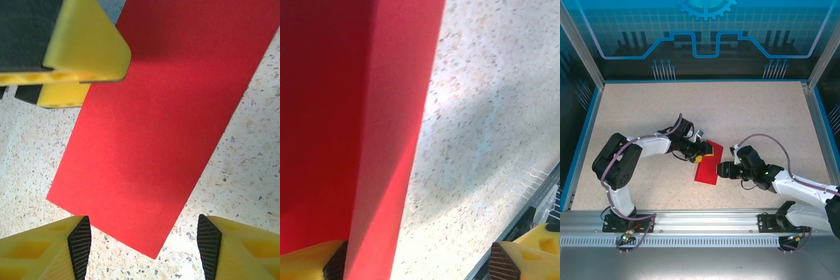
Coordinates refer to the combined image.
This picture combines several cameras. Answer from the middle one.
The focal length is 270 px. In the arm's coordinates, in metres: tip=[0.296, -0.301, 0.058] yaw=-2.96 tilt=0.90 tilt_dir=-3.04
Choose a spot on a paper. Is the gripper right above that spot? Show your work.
Paper: pixel (298, 111)
Going straight down, the gripper lands at: (336, 196)
Error right in the image ≈ -0.009 m
Error up in the image ≈ 0.043 m
Image right, in the arm's axes = (cos(yaw), sin(yaw)) = (cos(-2.96), sin(-2.96)) = (-0.984, -0.181)
Image up, in the arm's axes = (-sin(yaw), cos(yaw)) = (0.181, -0.984)
Move = error right × image right + error up × image up = -0.009 × (-0.984, -0.181) + 0.043 × (0.181, -0.984) = (0.017, -0.041) m
Target = tip + move = (0.296, -0.301) + (0.017, -0.041) = (0.313, -0.342) m
Length of the move = √(0.017² + (-0.041)²) = 0.044 m
Lined up (within 0.02 m)? 0.044 ≥ 0.02, so no
